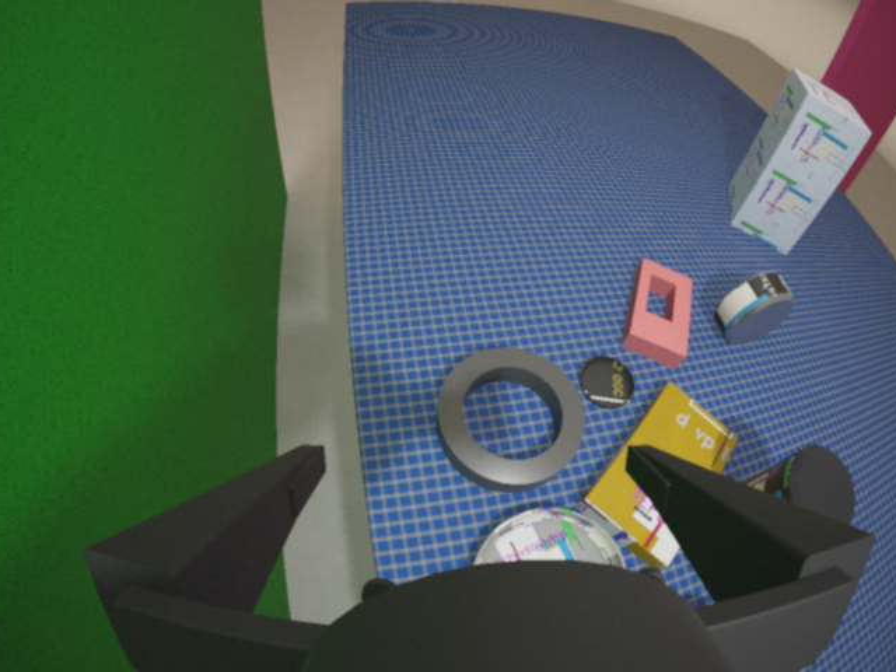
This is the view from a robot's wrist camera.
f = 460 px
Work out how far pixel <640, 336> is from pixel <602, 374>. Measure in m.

Approx. 0.049 m

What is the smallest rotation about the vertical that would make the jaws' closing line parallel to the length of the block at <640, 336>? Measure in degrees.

Approx. 68°

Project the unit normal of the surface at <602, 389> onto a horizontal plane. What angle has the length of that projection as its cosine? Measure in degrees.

Approx. 90°

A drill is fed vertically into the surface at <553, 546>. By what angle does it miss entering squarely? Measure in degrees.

Approx. 0°

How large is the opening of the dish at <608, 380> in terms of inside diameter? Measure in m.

Approx. 0.048 m

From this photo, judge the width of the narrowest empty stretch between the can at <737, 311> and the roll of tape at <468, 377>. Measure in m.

Approx. 0.179 m

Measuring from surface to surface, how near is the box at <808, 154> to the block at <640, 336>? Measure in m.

Approx. 0.191 m

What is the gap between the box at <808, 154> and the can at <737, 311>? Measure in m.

Approx. 0.168 m

